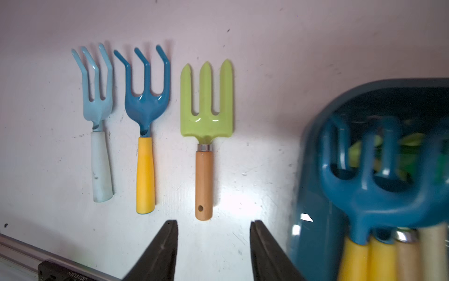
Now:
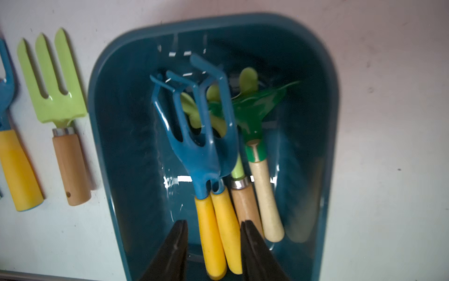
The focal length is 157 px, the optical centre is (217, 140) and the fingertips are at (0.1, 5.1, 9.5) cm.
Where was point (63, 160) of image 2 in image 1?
[203, 174]
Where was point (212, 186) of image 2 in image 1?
[377, 233]
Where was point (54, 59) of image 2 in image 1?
[213, 84]
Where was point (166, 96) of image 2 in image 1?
[335, 133]
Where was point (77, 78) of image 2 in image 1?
[232, 102]
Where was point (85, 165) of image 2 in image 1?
[212, 182]
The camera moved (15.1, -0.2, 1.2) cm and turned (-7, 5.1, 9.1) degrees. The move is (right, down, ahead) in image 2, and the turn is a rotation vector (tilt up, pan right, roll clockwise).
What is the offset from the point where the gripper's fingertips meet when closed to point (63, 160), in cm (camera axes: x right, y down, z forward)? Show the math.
In image 1: (203, 174)
Lens distortion: small
Corrected for the turn = (203, 174) rotated by (7, -5.1, -9.1) degrees = (193, 158)
Parallax in x = 193 - 63 = 130 px
Pixels from centre = 193 - 217 = -24 px
Depth = (focal length * move right - pixels from centre * move ahead) / parallax = (157 * 15.1 - (-24) * 1.2) / 130 = (2370.7 - (-28.8)) / 130 = 2399.5 / 130 = 18.5 cm
Right of the camera: about -18.2 cm
Down from the camera: about 2.2 cm
Offset = (right, down, depth) - fingertips = (-18.2, 2.2, 18.5) - (0.1, 5.1, 9.5) = (-18.3, -2.9, 9.0) cm
Between the fingers? no
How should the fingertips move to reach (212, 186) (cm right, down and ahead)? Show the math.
In image 1: (377, 233)
Lens distortion: small
Corrected for the turn = (377, 233) rotated by (7, -5.1, -9.1) degrees = (353, 181)
Parallax in x = 353 - 212 = 141 px
Pixels from centre = 353 - 217 = 136 px
Depth = (focal length * move right - pixels from centre * move ahead) / parallax = (157 * 15.1 - 136 * 1.2) / 141 = (2370.7 - 163.2) / 141 = 2207.5 / 141 = 15.7 cm
Right of the camera: about -0.5 cm
Down from the camera: about 4.3 cm
Offset = (right, down, depth) - fingertips = (-0.5, 4.3, 15.7) - (0.1, 5.1, 9.5) = (-0.6, -0.8, 6.2) cm
Between the fingers? no
